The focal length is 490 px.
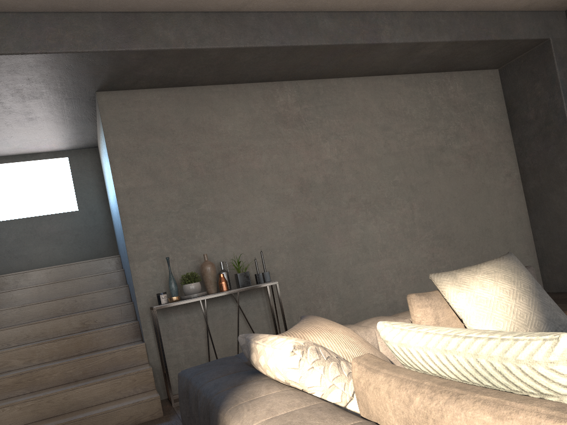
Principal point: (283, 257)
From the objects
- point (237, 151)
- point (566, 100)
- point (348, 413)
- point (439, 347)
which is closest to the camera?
point (439, 347)

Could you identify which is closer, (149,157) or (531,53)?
(149,157)

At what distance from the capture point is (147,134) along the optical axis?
4.40 meters

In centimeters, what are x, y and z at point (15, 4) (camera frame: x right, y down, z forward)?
(-183, -173, 334)

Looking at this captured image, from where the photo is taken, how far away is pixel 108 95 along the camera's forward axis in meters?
4.31

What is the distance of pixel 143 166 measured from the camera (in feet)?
14.3

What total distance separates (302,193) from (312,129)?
682 mm

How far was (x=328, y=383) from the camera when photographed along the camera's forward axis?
1.38m

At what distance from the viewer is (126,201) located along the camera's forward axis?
429cm

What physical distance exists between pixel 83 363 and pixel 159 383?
65cm

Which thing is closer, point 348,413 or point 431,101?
point 348,413

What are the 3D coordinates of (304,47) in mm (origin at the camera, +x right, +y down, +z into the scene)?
(180, -1814, 4233)

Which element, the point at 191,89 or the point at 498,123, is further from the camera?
the point at 498,123

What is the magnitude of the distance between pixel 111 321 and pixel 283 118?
8.52 ft

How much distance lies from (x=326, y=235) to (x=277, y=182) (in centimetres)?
72

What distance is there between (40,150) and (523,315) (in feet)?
17.4

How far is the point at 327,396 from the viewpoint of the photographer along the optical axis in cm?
139

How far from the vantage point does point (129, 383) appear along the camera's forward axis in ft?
12.8

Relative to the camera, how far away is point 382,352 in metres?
2.29

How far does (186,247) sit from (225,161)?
90cm

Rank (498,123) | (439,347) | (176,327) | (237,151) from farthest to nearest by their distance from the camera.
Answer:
(498,123)
(237,151)
(176,327)
(439,347)

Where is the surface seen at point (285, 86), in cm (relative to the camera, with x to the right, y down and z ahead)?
(3, -172, 491)

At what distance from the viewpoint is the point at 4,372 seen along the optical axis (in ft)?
13.4
